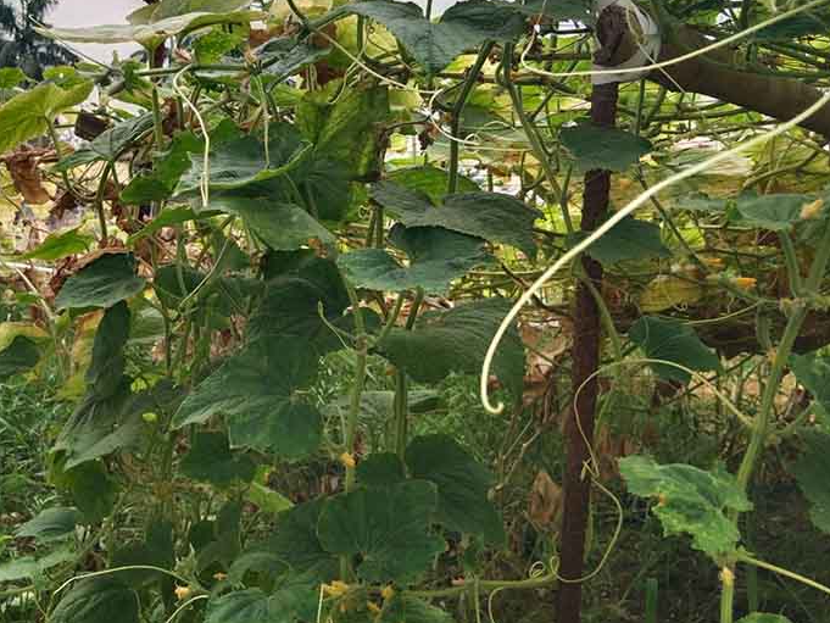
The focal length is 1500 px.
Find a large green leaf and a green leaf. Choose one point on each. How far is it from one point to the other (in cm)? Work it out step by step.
Large green leaf: at (149, 29), depth ≈ 115.0 cm
Green leaf: at (444, 31), depth ≈ 109.1 cm
Offset across the image ≈ 21.9 cm
Depth offset = 115.0 − 109.1 = 5.9 cm
Straight-line distance = √(offset across the image² + depth offset²) = √(21.9² + 5.9²) = 22.7 cm
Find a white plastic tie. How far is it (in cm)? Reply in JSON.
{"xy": [602, 3], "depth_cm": 111.9}
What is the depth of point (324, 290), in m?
1.185
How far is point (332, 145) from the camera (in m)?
1.217
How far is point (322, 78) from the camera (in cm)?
141.6
